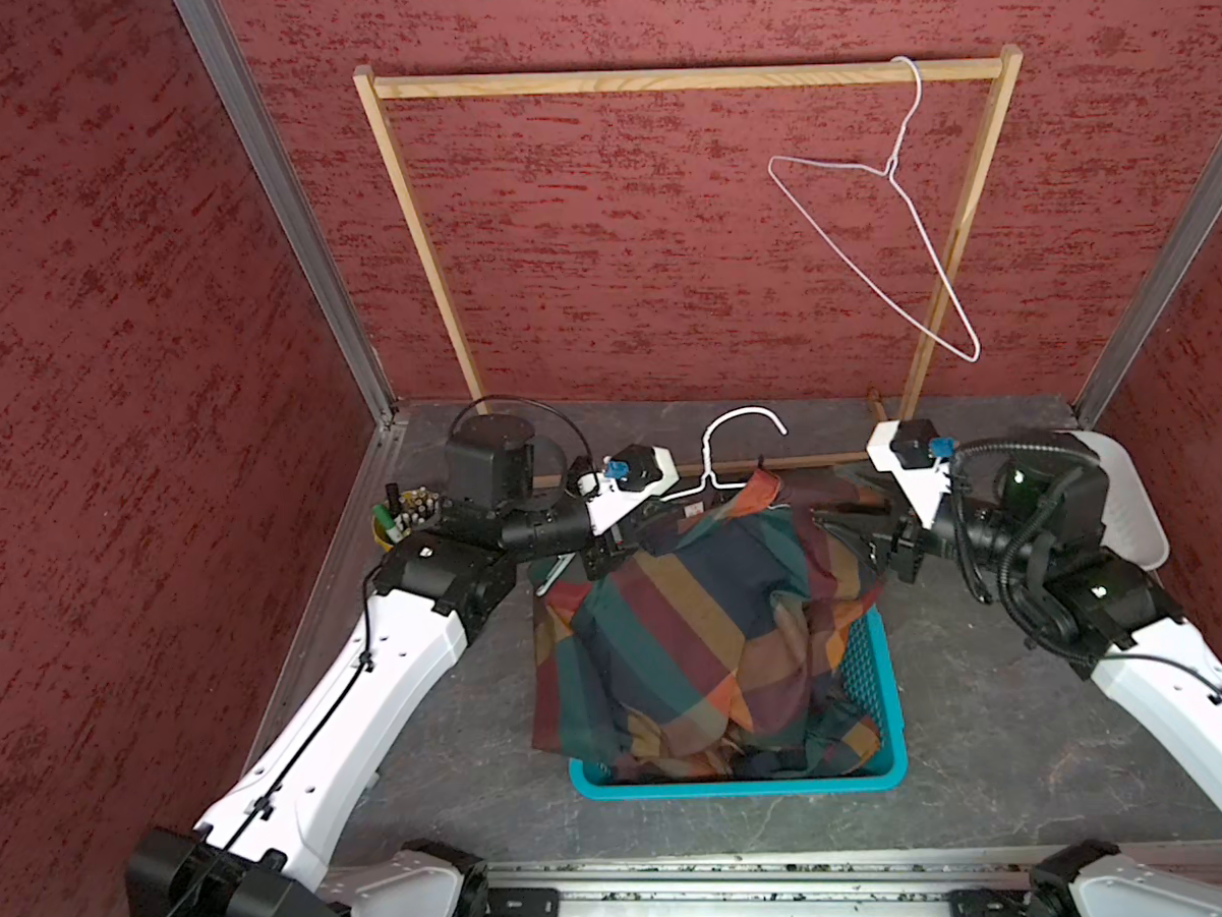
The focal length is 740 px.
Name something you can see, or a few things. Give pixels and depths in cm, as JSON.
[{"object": "wooden clothes rack frame", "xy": [1002, 62], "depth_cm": 69.1}]
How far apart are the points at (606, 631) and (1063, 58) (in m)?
0.815
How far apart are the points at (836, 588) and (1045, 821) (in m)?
0.393
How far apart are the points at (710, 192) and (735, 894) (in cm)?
83.9
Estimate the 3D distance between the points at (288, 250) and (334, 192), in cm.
10.4
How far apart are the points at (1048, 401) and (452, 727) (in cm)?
105.0
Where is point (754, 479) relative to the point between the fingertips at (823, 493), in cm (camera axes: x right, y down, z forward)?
-6.4, -1.2, 1.2
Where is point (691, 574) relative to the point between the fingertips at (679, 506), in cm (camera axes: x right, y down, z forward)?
1.1, 7.0, 2.5
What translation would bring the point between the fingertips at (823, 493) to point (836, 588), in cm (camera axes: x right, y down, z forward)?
1.8, 9.4, 3.2
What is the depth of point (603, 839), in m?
0.815
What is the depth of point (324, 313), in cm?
108.7
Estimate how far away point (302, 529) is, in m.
1.035
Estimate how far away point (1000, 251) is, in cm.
103.4
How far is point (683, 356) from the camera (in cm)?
117.7
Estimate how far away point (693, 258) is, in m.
1.036
